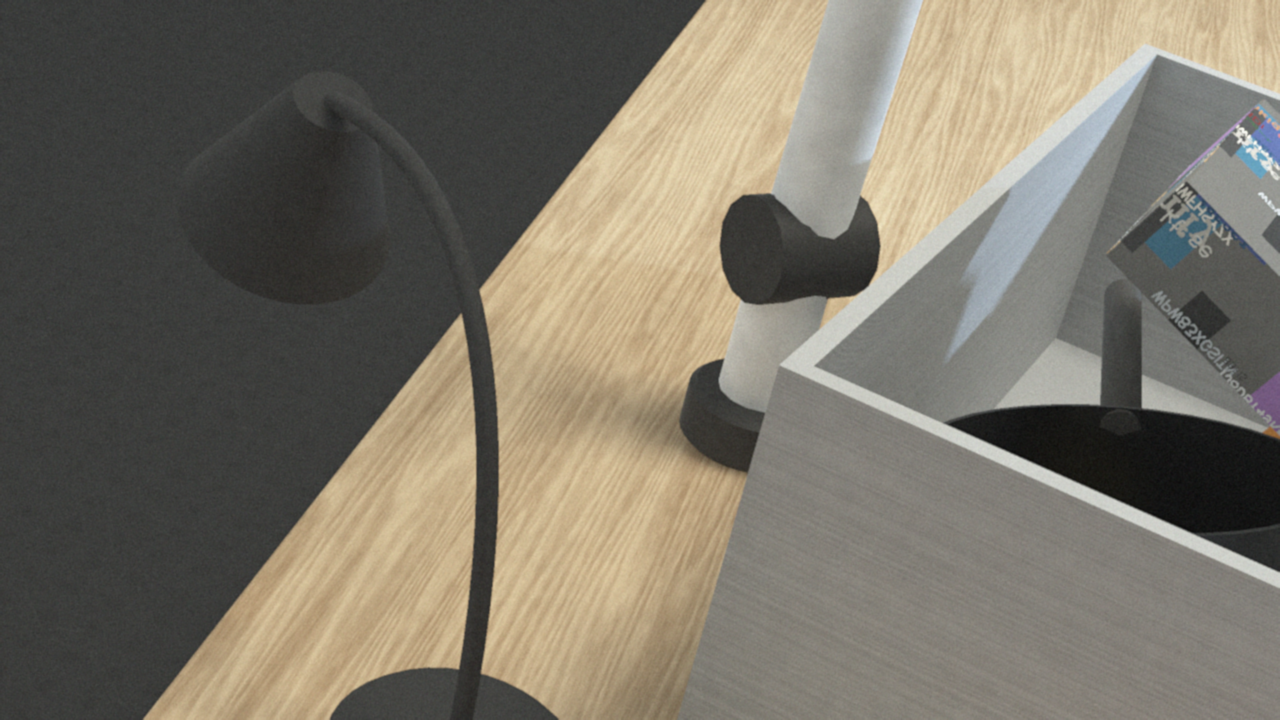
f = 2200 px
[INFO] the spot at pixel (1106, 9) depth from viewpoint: 2.23 m
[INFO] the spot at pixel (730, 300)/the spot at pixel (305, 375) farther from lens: The spot at pixel (305, 375)
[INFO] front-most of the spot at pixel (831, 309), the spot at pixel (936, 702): The spot at pixel (936, 702)
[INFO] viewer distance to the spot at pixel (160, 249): 3.06 m
